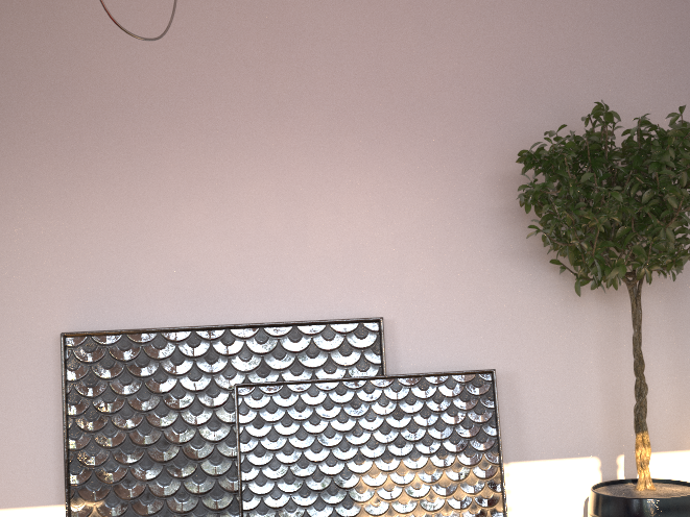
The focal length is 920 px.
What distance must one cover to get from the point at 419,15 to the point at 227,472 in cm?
202

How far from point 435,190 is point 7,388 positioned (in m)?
1.87

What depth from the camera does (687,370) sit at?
3874mm

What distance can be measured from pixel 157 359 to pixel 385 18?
167 cm

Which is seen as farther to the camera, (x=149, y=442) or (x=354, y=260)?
(x=354, y=260)

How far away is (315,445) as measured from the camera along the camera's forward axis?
138 inches

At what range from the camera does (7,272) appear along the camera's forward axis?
143 inches

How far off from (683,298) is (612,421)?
608 millimetres

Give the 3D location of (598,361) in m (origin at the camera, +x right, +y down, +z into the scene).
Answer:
(1.06, 0.43, 3.84)

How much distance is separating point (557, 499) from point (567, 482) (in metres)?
0.08

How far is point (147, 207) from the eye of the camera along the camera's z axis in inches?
146

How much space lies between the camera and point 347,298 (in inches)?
148

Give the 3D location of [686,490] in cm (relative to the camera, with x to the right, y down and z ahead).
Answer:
(129, 88, 343)

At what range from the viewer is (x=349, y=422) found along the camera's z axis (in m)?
3.54

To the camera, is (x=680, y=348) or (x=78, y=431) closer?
(x=78, y=431)

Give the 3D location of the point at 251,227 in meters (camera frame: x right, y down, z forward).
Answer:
(-0.38, -0.12, 3.74)

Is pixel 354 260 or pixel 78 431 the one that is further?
pixel 354 260

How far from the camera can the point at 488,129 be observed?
386 cm

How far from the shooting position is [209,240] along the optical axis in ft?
12.2

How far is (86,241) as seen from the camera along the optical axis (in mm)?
3672

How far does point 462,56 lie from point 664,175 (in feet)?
3.45
